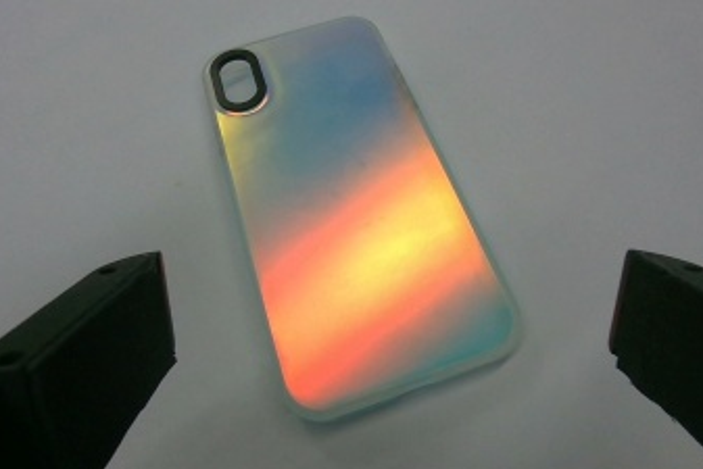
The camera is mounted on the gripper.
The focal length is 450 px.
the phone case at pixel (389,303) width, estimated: 7.5 centimeters
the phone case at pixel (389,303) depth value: 14.8 centimeters
